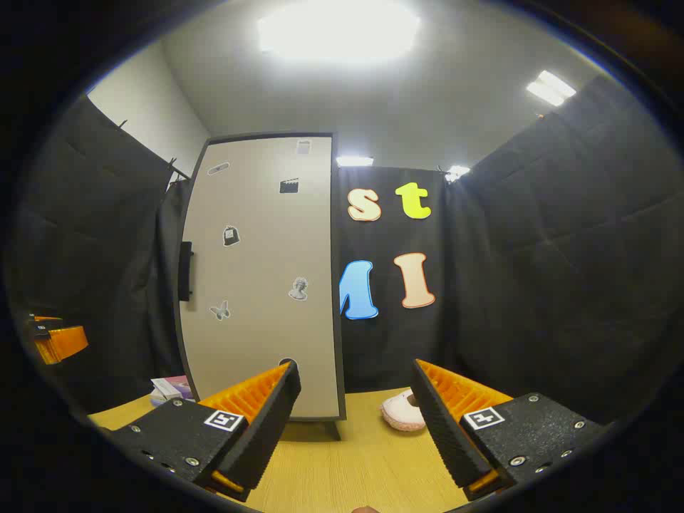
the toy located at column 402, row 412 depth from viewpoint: 20.6 in
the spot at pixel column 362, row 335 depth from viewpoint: 42.9 in
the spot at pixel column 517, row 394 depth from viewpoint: 17.4 in
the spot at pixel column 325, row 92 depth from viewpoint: 67.1 in
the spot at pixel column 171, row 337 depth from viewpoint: 35.1 in
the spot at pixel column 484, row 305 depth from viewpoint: 28.4 in
